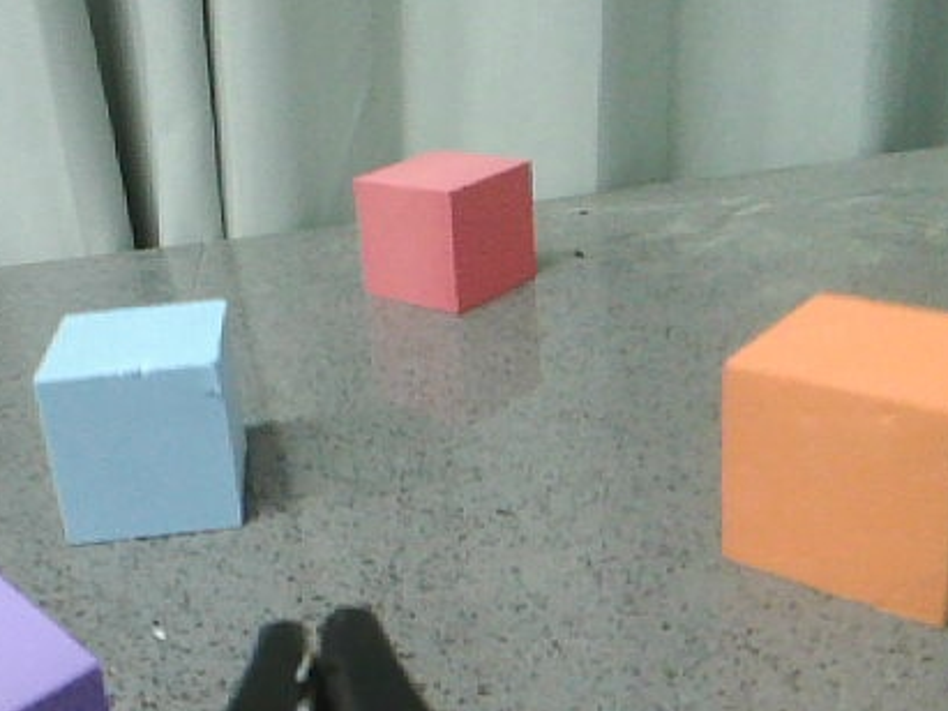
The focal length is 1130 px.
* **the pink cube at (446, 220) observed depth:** 51.8 cm.
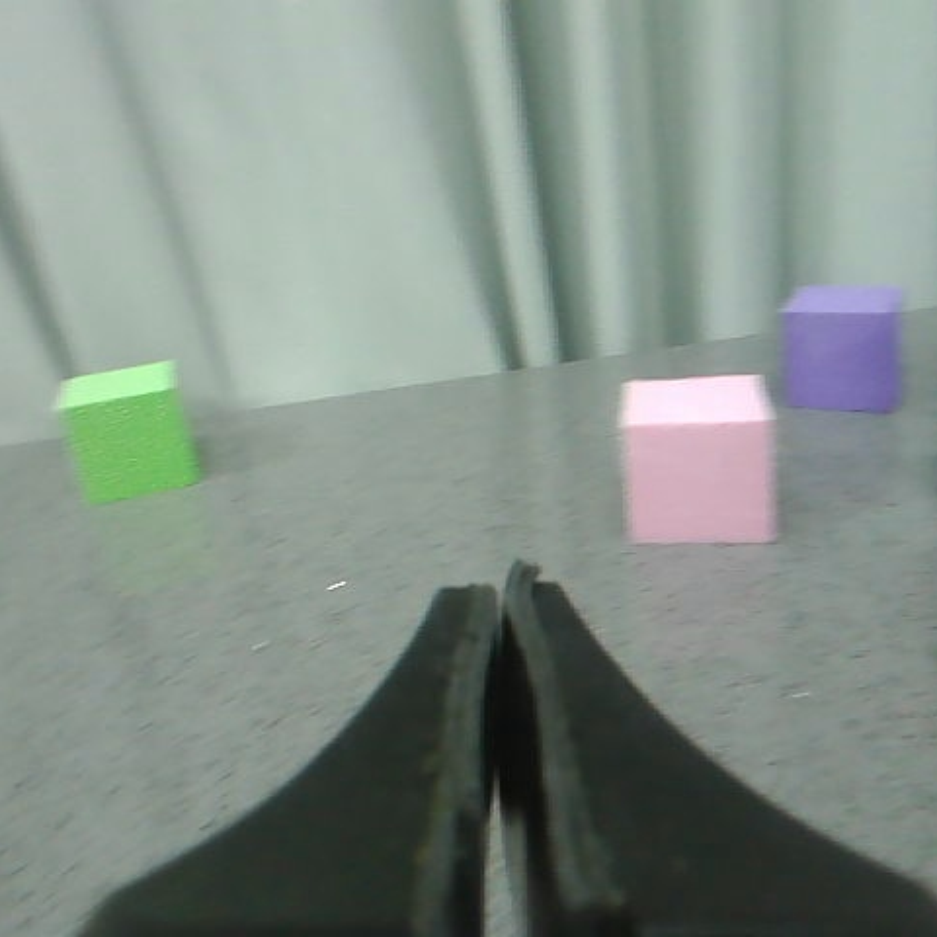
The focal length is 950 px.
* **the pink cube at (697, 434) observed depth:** 41.2 cm.
